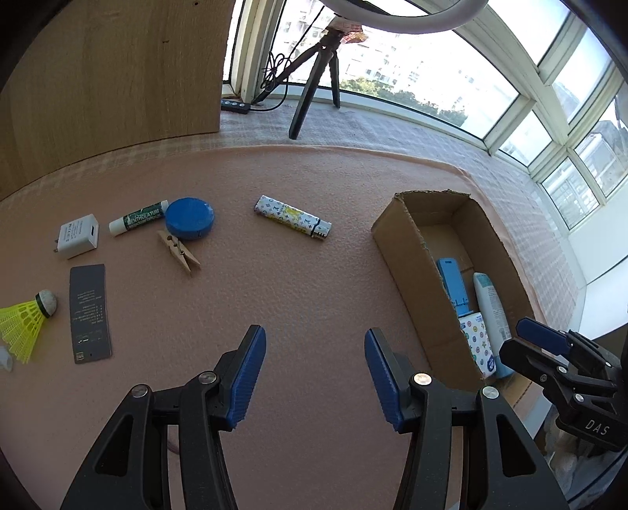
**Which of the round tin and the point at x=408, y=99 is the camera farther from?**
the point at x=408, y=99

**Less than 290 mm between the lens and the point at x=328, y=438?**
yes

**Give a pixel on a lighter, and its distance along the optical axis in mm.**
x=293, y=217, 247 mm

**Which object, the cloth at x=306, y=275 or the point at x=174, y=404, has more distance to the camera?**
the cloth at x=306, y=275

